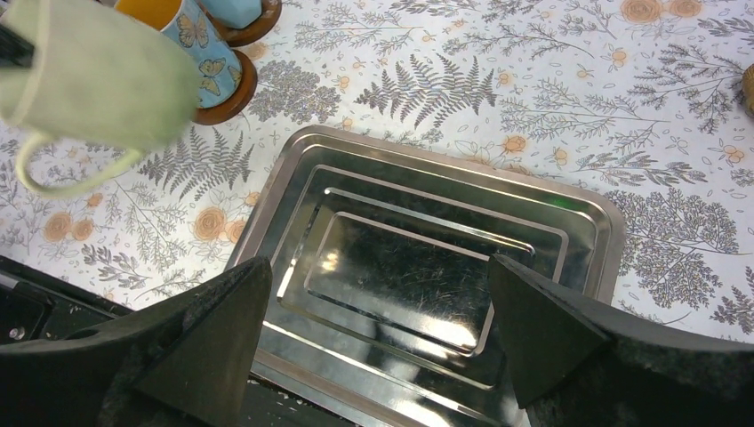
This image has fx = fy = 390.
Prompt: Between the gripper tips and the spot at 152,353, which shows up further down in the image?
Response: the spot at 152,353

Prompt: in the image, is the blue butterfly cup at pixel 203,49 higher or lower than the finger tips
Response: higher

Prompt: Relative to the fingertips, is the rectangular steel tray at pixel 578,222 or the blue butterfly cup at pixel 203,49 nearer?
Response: rectangular steel tray

